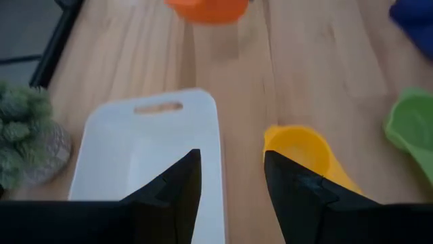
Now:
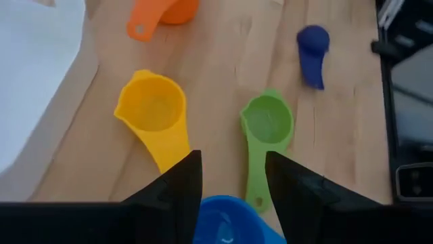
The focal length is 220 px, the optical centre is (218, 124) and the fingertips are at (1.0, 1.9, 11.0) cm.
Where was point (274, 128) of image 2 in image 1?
[430, 129]
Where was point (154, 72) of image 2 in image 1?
[279, 124]
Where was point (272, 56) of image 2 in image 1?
[375, 50]
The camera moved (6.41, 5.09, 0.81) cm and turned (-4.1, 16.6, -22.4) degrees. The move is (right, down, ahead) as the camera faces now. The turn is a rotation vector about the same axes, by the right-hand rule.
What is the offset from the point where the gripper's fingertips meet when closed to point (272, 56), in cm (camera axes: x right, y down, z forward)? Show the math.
Match in image 1: (375, 50)
Lens distortion: small
Without the rotation = (375, 50) rotated by (4.1, -16.6, 22.4) degrees = (312, 91)
Shift in x = 312 - 272 = 40 px
Pixels from centre = 312 - 218 = 94 px
Depth = (focal length * move right - pixels from centre * move ahead) / shift = (220 * 6.41 - 94 * 0.81) / 40 = (1410.2 - 76.14) / 40 = 1334.06 / 40 = 33.4 cm
Right of the camera ≈ 8.3 cm
Down from the camera ≈ -10.3 cm
Offset = (right, down, depth) - fingertips = (8.3, -10.3, 33.4) - (1.0, 1.9, 11.0) = (7.3, -12.2, 22.4) cm
Between the fingers? no
